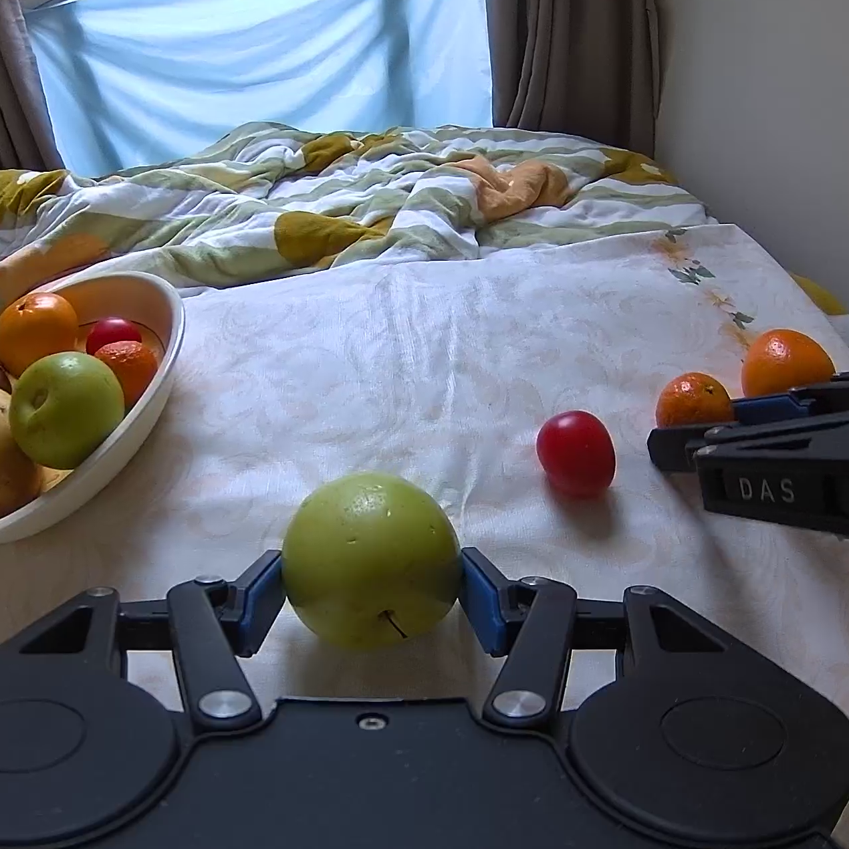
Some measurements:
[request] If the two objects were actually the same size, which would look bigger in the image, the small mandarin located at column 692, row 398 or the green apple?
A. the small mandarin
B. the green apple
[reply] B. the green apple
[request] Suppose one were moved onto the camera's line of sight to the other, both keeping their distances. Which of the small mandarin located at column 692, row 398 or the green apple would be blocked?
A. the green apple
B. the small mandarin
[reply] B. the small mandarin
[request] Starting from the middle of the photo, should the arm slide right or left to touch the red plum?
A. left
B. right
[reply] B. right
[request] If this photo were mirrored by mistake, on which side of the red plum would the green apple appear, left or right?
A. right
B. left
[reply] A. right
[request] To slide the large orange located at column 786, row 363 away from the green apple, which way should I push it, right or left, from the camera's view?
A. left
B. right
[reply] B. right
